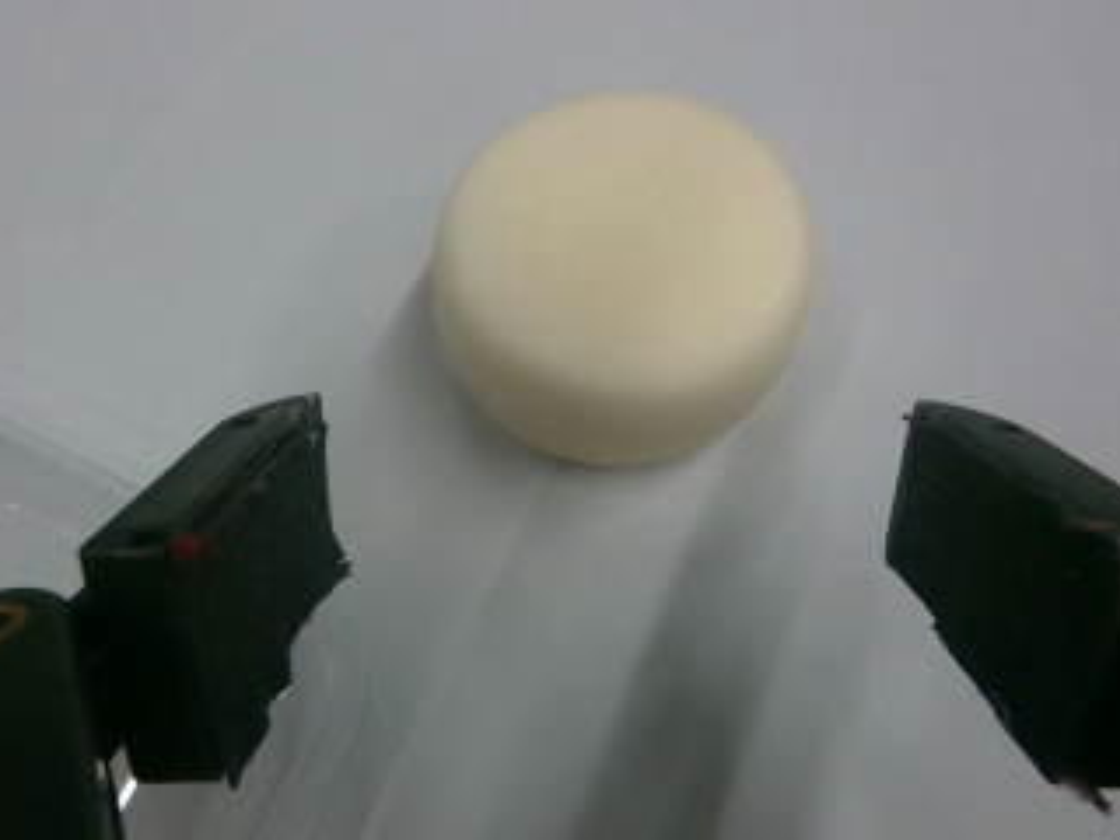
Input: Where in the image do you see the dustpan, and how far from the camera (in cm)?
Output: This photo doesn't show any dustpan.
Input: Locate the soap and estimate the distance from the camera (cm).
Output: x=624, y=271, 12.1cm
